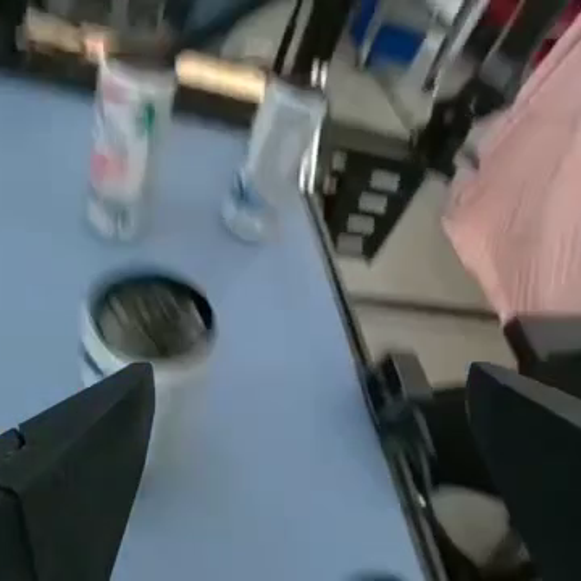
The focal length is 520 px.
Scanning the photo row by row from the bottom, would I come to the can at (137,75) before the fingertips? No.
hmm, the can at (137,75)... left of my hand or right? Hmm, left.
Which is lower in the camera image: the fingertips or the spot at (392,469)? The spot at (392,469) is lower in the camera image.
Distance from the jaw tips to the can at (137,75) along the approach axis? It's 32.0 cm.
